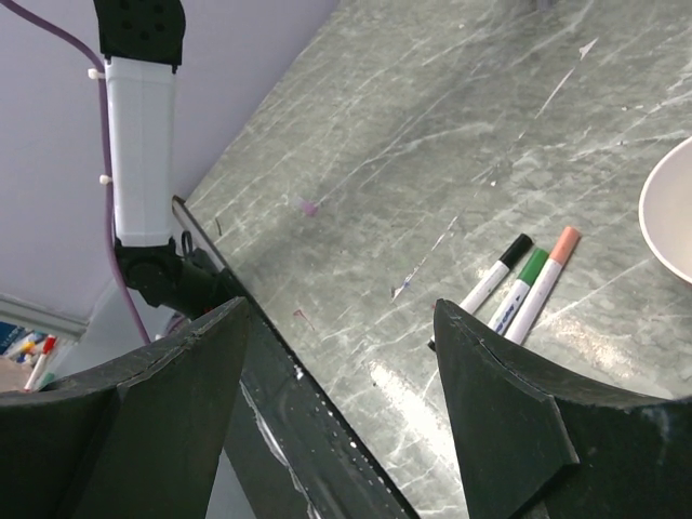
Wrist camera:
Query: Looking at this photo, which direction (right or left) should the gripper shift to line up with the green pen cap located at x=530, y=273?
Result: right
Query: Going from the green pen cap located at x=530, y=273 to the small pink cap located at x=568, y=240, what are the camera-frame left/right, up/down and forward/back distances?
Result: 27 mm right, 25 mm up and 7 mm back
